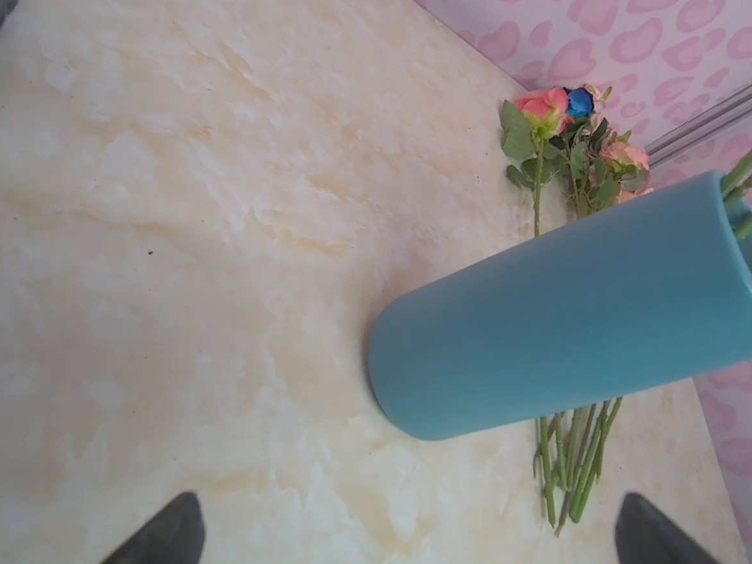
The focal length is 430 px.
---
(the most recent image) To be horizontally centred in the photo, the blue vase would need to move left.
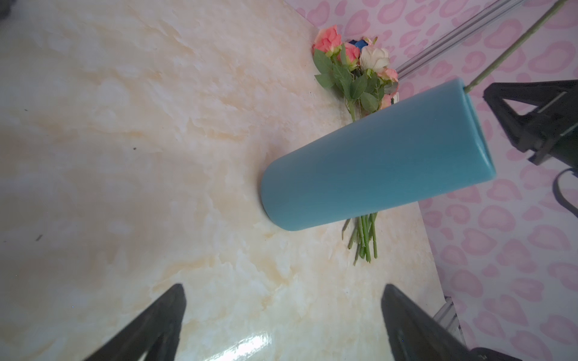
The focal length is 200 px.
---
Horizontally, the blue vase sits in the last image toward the right.
